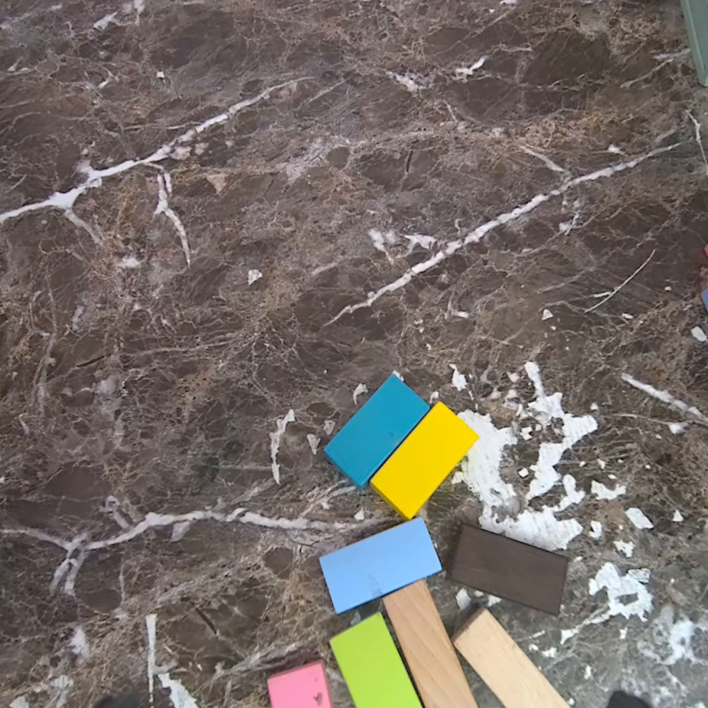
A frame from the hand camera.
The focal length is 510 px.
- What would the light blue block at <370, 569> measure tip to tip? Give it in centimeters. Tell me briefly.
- Looks like 6.0 centimeters.
